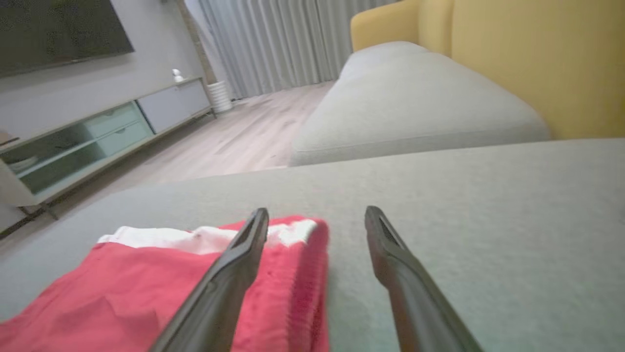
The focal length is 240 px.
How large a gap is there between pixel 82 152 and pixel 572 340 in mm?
2453

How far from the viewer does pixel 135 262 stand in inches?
9.63

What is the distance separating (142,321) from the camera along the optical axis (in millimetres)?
174

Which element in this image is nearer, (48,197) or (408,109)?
(408,109)

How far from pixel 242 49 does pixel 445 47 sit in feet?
10.053

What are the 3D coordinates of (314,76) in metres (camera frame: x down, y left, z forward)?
(-1.692, -0.017, 3.397)

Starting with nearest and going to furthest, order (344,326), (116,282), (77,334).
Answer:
(344,326) < (77,334) < (116,282)

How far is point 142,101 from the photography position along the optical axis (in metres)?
2.026

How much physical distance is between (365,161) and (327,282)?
226mm

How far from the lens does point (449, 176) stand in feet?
0.880

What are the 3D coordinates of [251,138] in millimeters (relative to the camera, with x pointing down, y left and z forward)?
(-461, 496, 1931)

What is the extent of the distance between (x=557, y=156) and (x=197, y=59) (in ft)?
12.315

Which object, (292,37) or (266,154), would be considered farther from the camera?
(292,37)

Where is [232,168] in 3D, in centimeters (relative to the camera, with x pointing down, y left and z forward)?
(-16.7, 49.5, 148.2)

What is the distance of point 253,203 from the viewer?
1.019 feet

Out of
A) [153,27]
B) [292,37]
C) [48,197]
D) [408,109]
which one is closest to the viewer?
[408,109]

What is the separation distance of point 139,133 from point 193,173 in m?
0.910

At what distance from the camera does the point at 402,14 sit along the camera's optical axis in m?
2.131

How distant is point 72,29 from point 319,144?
2517 mm

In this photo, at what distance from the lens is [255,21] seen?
3196 mm

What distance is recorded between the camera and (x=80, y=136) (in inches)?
66.46

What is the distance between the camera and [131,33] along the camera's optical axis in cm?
227.4

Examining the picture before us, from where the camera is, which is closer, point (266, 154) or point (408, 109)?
point (408, 109)
